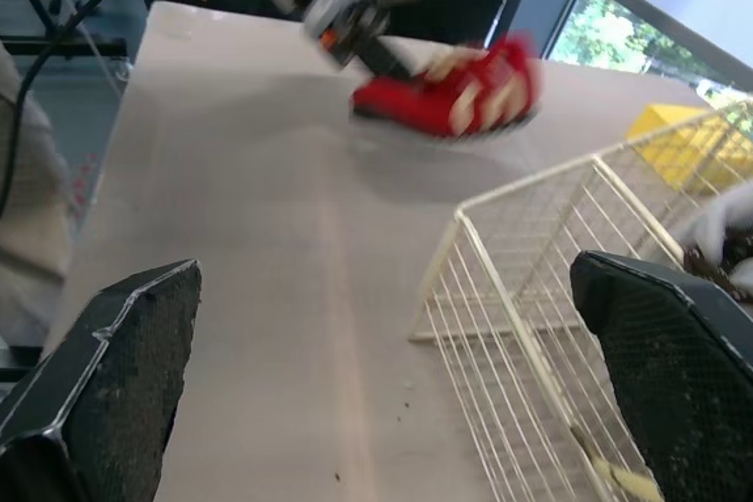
the red shoe at (472, 92) len (metres) = 0.16
depth to the red shoe at (472, 92) (metres) = 0.40
